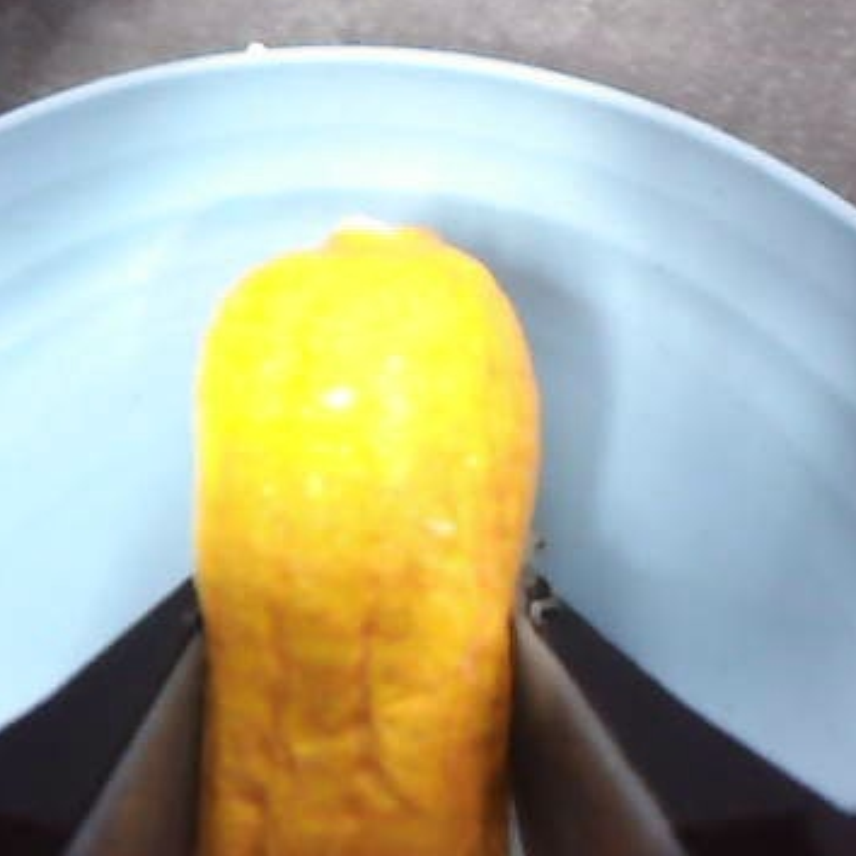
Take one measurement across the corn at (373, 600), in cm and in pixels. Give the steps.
True size ≈ 3.3 cm
Opposite edges: (199, 600), (516, 600)
Size in the image = 516 − 199 = 317 px
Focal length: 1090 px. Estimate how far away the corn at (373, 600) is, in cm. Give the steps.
Distance from the camera = focal length × true size ÷ size in the image = 1090 × 3.3 ÷ 317 = 11.3 cm
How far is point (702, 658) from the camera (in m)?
0.135
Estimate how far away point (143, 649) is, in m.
0.107
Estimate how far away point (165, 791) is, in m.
0.105
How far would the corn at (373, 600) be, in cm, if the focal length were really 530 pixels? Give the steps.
Distance from the camera = focal length × true size ÷ size in the image = 530 × 3.3 ÷ 317 = 5.5 cm
